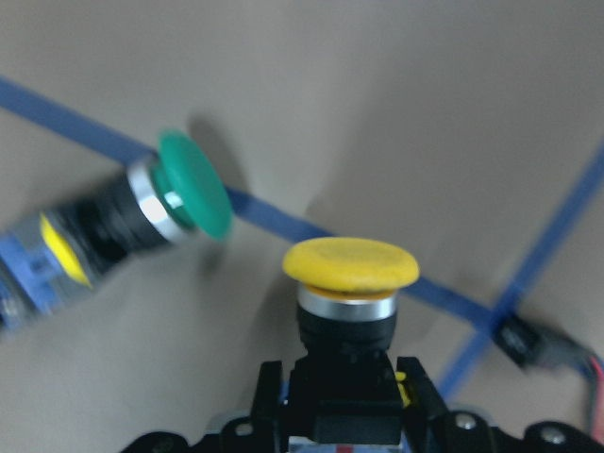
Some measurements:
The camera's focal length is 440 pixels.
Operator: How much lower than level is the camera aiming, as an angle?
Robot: 78 deg
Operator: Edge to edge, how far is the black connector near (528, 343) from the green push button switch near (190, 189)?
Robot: 0.129 metres
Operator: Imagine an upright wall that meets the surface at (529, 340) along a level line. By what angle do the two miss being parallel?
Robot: 50 deg
